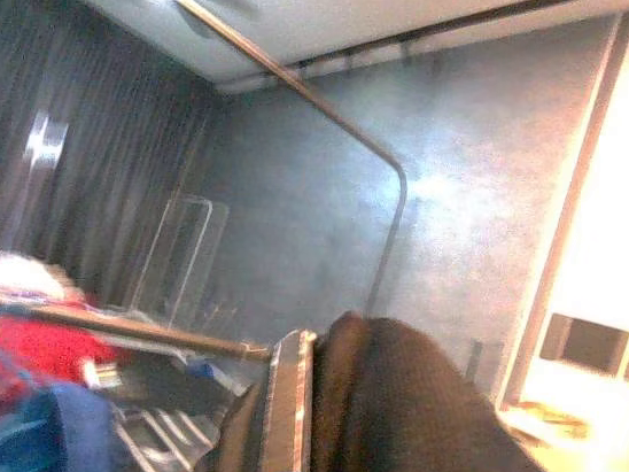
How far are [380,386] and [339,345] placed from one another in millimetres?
16

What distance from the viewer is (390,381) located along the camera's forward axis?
0.08m

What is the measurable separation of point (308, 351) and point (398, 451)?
0.03m

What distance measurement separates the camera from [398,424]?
7.2cm

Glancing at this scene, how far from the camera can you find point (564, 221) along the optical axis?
4.736 feet

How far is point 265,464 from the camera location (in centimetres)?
6.7

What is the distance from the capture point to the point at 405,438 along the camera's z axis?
0.07 metres

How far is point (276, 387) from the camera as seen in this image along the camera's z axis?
0.263 feet

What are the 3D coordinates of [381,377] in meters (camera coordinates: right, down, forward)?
(0.012, 0.025, 0.082)

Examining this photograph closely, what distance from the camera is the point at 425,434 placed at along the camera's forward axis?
0.07 metres

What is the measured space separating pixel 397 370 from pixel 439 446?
0.02 metres

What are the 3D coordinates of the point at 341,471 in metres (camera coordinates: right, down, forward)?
(0.004, 0.036, 0.070)

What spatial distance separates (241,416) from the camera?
3.09 inches

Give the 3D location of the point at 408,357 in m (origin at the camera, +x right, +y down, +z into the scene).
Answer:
(0.017, 0.022, 0.085)

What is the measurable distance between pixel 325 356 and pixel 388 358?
13mm

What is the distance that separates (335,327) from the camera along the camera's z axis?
0.10m
